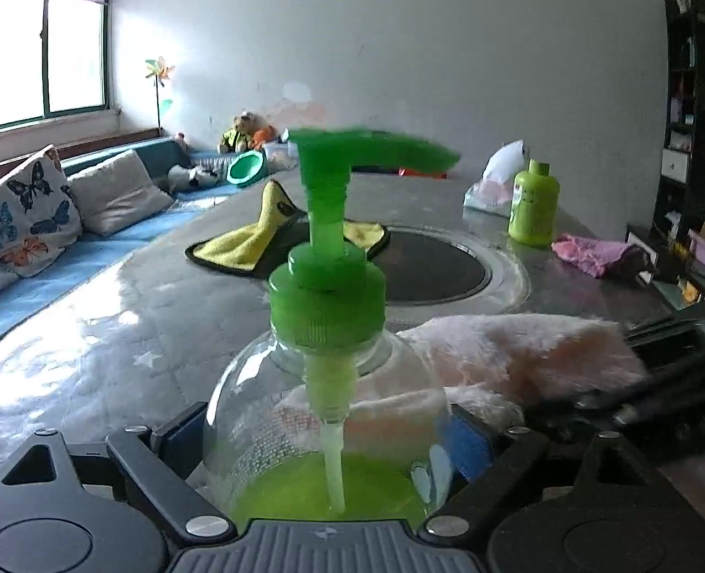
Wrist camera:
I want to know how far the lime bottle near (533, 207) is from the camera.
0.509 meters
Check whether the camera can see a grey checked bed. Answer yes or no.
No
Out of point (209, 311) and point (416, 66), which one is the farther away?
Point (416, 66)
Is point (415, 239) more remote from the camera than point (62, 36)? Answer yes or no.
No
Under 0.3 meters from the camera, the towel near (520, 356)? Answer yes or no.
Yes
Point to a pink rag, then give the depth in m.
(591, 254), 0.442 meters
